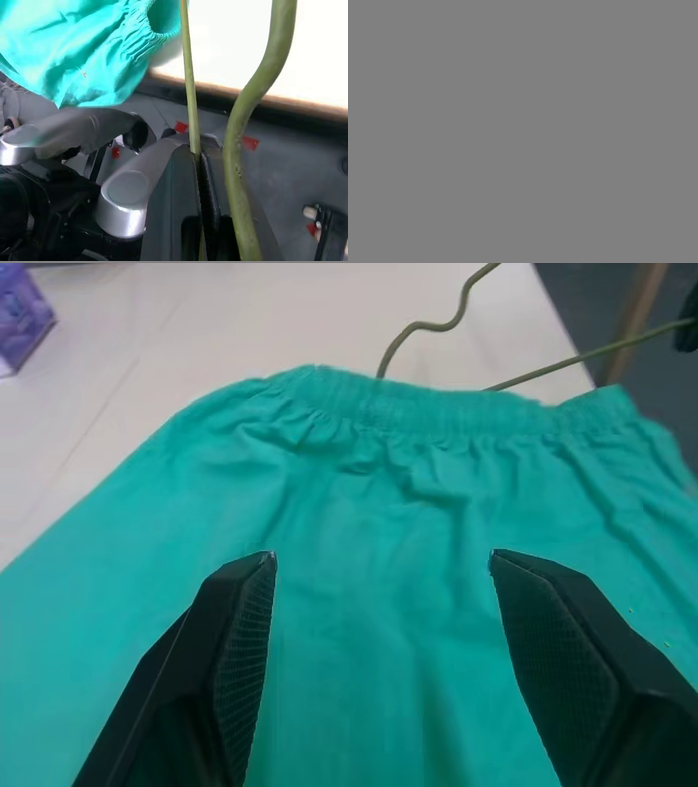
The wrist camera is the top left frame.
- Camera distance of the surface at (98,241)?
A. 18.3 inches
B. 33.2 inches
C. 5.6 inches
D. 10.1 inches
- D. 10.1 inches
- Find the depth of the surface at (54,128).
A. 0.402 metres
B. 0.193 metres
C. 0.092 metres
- A. 0.402 metres
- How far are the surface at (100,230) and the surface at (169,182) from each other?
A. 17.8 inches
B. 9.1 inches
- B. 9.1 inches
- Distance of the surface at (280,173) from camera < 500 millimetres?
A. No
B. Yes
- A. No
